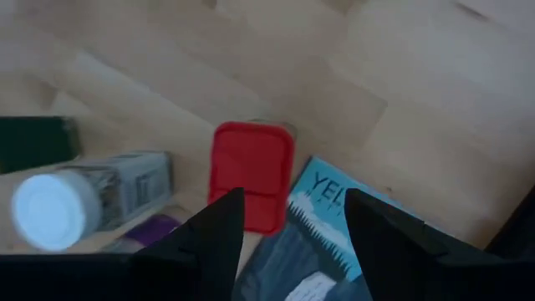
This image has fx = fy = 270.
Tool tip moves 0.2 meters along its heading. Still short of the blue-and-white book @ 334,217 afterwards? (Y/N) N
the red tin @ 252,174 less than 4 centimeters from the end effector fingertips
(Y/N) N
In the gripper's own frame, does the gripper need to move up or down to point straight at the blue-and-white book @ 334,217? down
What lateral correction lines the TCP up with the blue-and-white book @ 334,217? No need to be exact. 2 inches right
